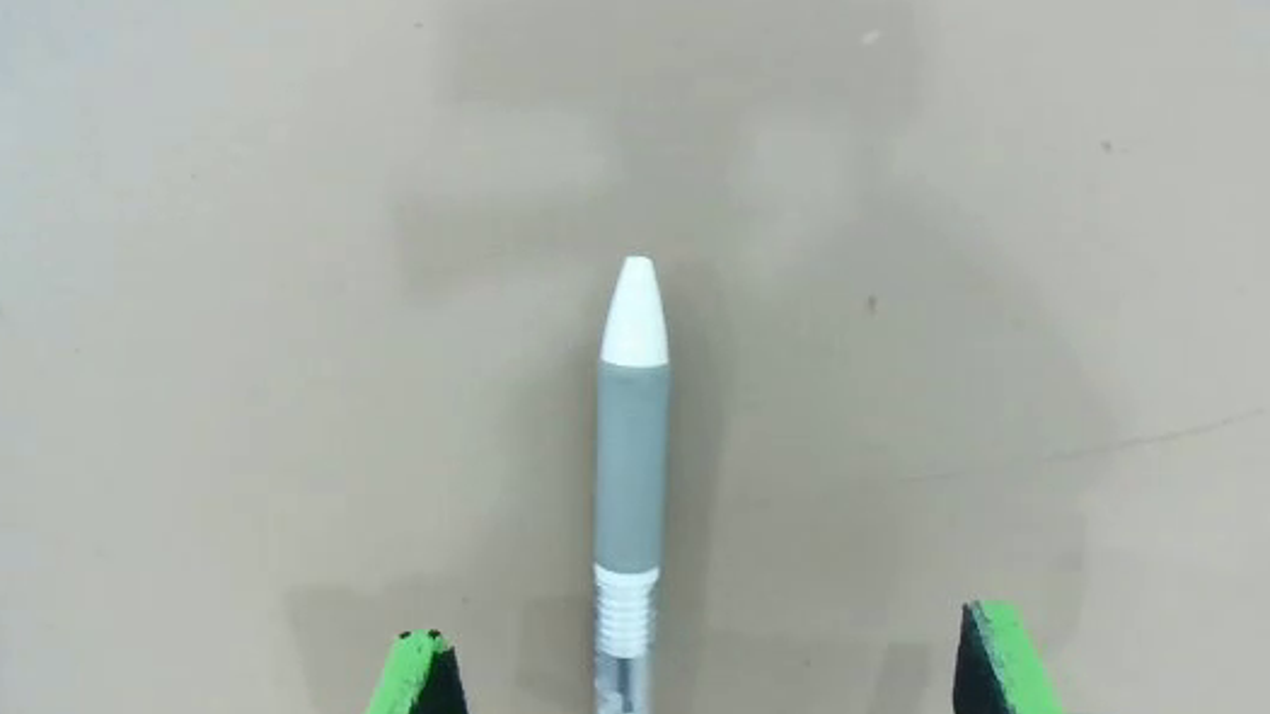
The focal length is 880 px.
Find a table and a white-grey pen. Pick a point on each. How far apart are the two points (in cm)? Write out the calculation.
Table: pixel (1130, 175), depth ≈ 14.2 cm
White-grey pen: pixel (627, 565), depth ≈ 14.4 cm
Offset in the image plane ≈ 11.4 cm
Depth offset = 14.4 - 14.2 = 0.2 cm
Distance = √(offset in the image plane² + depth offset²) = √(11.4² + 0.2²) = 11.4 cm
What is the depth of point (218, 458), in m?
0.143
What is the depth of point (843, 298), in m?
0.145
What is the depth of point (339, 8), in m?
0.124
